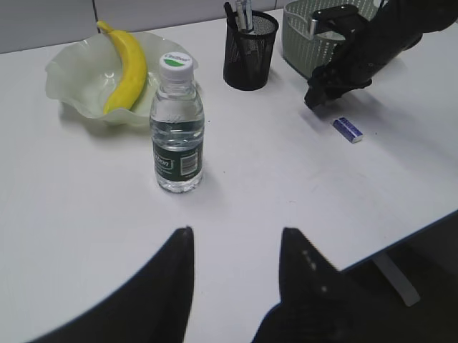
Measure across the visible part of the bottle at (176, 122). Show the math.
Physical size ~ 5.5 cm
Opposite edges: (150, 122), (204, 122)
Size in pixels = 204 - 150 = 54 px
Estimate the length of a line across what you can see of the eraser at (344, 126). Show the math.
Physical size ~ 4.6 cm
Opposite edges: (336, 119), (359, 140)
Size in pixels = sqrt((359 - 336)**2 + (140 - 119)**2) = 31 px
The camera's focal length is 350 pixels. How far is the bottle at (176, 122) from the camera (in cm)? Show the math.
Distance = focal length * physical size / size in pixels = 350 * 5.5 / 54 = 35.6 cm
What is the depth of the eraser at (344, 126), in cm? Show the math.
Distance = focal length * physical size / size in pixels = 350 * 4.6 / 31 = 51.9 cm
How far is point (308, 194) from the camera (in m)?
0.45
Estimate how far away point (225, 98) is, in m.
0.57
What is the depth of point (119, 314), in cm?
7.0
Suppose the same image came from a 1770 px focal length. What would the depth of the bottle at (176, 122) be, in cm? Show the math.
Distance = focal length * physical size / size in pixels = 1770 * 5.5 / 54 = 180.3 cm
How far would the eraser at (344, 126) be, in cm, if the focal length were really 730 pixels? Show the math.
Distance = focal length * physical size / size in pixels = 730 * 4.6 / 31 = 108.3 cm
